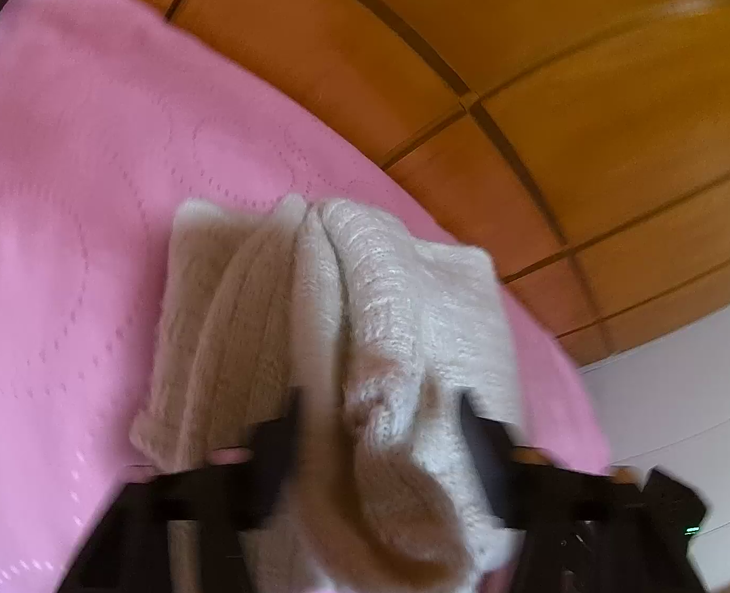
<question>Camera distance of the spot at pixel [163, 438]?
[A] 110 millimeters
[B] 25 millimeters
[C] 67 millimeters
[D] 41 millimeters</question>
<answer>A</answer>
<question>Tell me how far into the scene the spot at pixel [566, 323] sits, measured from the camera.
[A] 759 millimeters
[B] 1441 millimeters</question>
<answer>A</answer>
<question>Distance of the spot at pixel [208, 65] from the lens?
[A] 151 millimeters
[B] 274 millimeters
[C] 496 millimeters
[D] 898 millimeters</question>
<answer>B</answer>
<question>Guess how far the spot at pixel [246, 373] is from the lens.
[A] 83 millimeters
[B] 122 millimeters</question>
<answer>B</answer>
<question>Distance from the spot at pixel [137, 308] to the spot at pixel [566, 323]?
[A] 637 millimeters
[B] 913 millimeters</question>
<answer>B</answer>
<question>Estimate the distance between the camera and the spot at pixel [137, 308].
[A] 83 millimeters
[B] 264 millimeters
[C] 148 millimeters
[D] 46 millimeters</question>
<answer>C</answer>
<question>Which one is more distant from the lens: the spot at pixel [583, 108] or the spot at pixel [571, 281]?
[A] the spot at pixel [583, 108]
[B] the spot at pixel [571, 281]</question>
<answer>B</answer>
